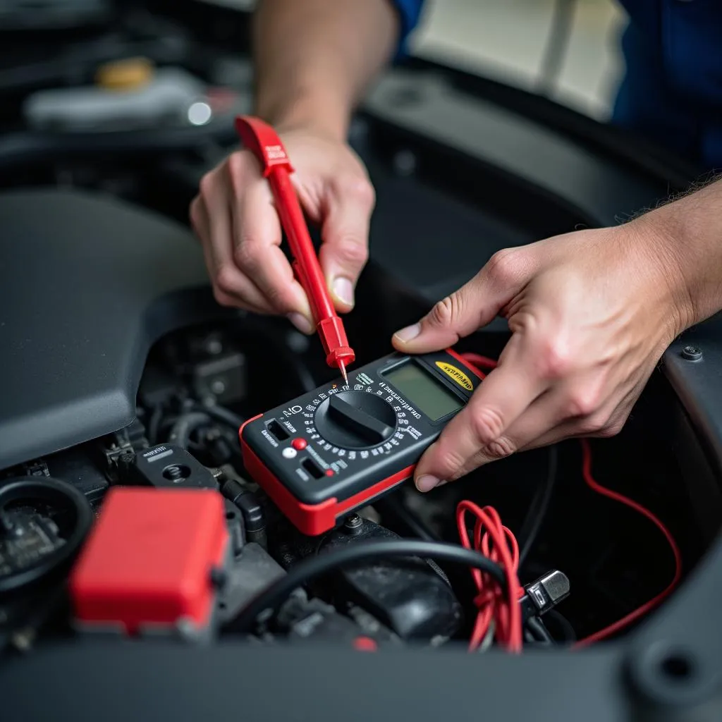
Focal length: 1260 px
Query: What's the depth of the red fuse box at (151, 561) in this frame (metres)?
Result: Roughly 0.515 metres.
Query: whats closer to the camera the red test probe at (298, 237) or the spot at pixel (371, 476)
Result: The spot at pixel (371, 476), it seems.
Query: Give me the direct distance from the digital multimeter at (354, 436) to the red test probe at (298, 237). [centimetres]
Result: About 14.4 centimetres, straight-line.
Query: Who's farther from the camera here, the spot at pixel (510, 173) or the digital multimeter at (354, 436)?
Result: The spot at pixel (510, 173), by depth.
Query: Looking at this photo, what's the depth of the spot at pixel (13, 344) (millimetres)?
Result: Roughly 680 millimetres.
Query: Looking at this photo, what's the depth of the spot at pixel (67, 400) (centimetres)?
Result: Around 64.4 centimetres.
